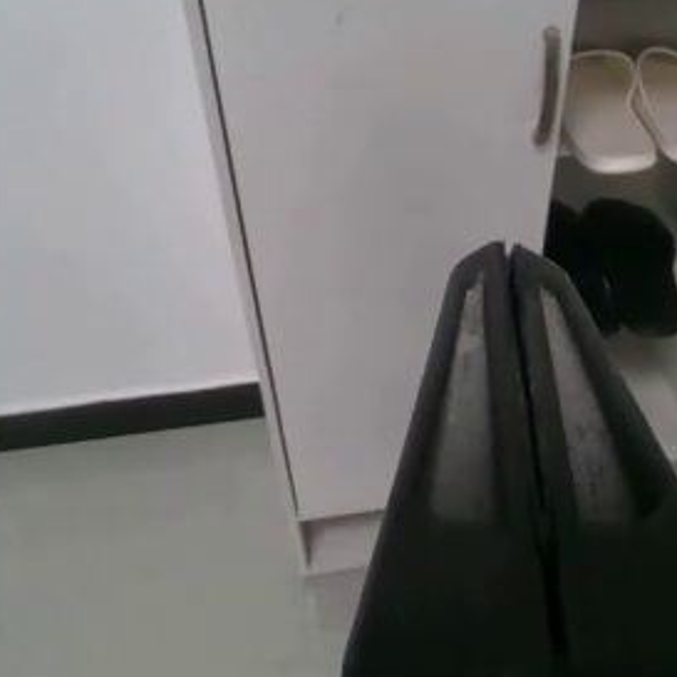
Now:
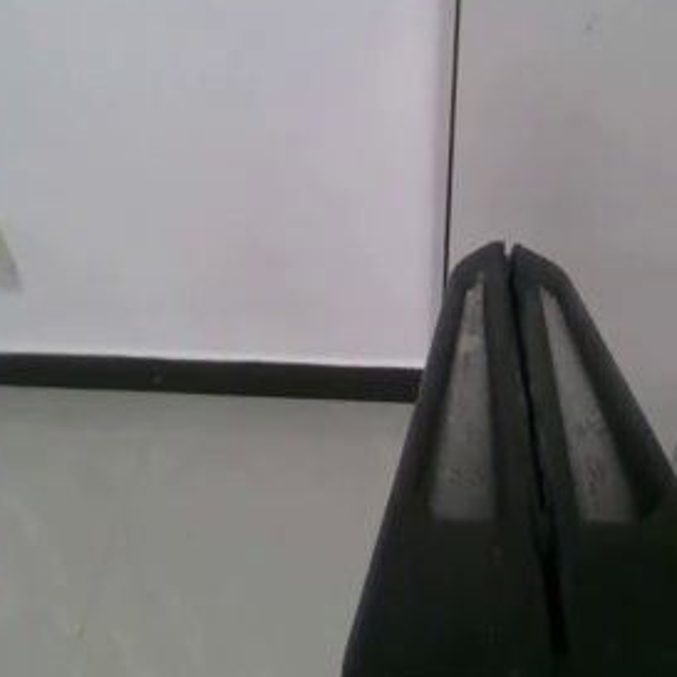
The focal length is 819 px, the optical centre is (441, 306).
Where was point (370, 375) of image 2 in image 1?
[211, 396]
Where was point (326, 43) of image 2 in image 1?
[100, 63]
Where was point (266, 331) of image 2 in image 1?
[98, 369]
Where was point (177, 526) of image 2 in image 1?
[32, 590]
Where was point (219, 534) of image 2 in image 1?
[80, 588]
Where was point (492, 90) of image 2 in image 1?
[257, 93]
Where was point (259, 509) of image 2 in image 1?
[119, 554]
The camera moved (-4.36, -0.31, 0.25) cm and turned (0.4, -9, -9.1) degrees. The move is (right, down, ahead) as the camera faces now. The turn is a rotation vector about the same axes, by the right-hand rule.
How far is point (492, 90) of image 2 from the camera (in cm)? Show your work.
Same point in image 1: (257, 93)
Lens distortion: small
Without the rotation = (257, 93) rotated by (-0.4, 9, 9.1) degrees = (423, 87)
Shift in x = 423 - 492 = -69 px
Pixels from centre = 423 - 441 = -18 px
Depth = (focal length * move right - pixels from centre * move ahead) / shift = (819 * (-4.36) - (-18) * 0.25) / (-69) = (-3570.84 - (-4.5)) / (-69) = -3566.34 / (-69) = 51.7 cm
